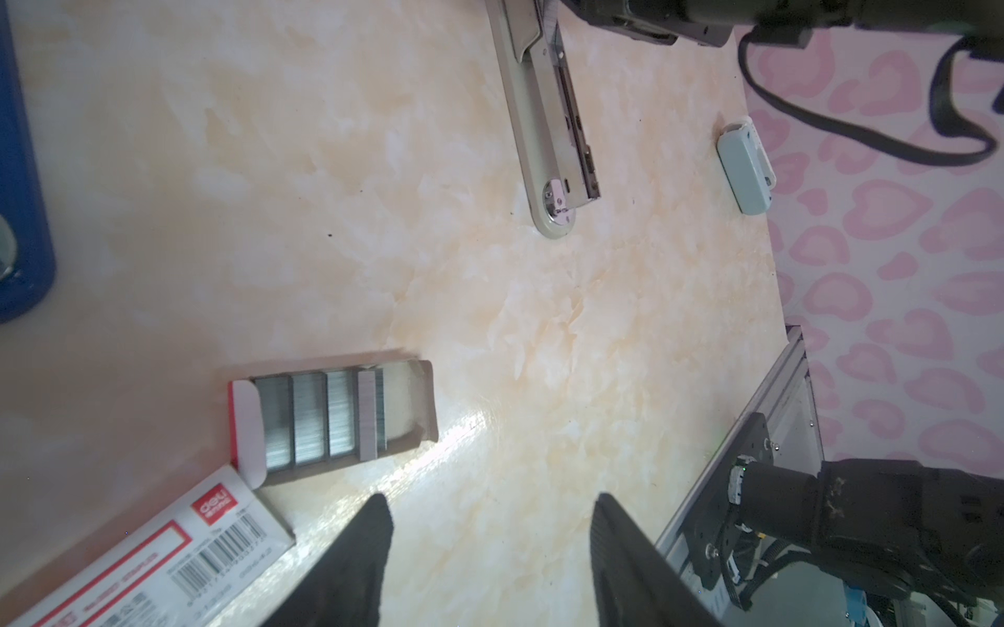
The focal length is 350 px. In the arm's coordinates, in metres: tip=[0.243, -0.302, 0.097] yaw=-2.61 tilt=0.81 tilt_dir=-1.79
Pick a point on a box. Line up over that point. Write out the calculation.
Box: at (179, 569)
Where the gripper would land: (382, 448)
Offset right in the image ~ -0.068 m
Offset up in the image ~ -0.026 m
Image right, in the arm's axes = (cos(yaw), sin(yaw)) = (cos(-2.61), sin(-2.61)) = (-0.862, -0.507)
Image up, in the arm's axes = (-sin(yaw), cos(yaw)) = (0.507, -0.862)
Move = offset right * image right + offset up * image up = -0.068 * (-0.862, -0.507) + (-0.026) * (0.507, -0.862) = (0.045, 0.057) m
New position = tip + move = (0.243, -0.302) + (0.045, 0.057) = (0.288, -0.245) m
Length of the move = sqrt(0.045**2 + 0.057**2) = 0.073 m
Lined up already (within 0.02 m)? 0.073 >= 0.02, so no
